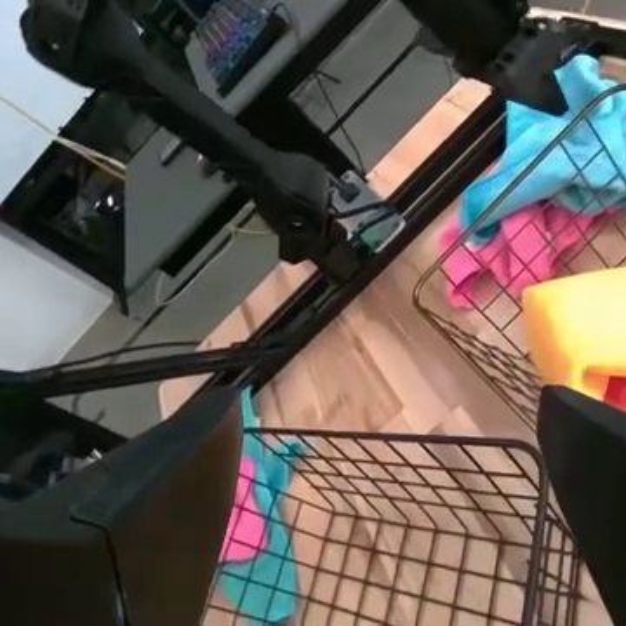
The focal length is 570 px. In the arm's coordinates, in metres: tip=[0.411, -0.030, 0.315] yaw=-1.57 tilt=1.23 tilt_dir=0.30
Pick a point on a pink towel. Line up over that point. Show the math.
Pink towel: pixel (545, 228)
Spot straight below the gripper: right of the image
Offset right in the image ≈ -0.012 m
Offset up in the image ≈ 0.346 m
Image right, in the arm's axes = (cos(yaw), sin(yaw)) = (cos(-1.57), sin(-1.57)) = (0.001, -1.000)
Image up, in the arm's axes = (-sin(yaw), cos(yaw)) = (1.000, 0.001)
Move = offset right × image right + offset up × image up = -0.012 × (0.001, -1.000) + 0.346 × (1.000, 0.001) = (0.346, 0.012) m
Target = tip + move = (0.411, -0.030) + (0.346, 0.012) = (0.757, -0.018) m
Distance to move = √(0.346² + 0.012²) = 0.346 m
Lined up before the move (within 0.02 m)? 0.346 ≥ 0.02, so no
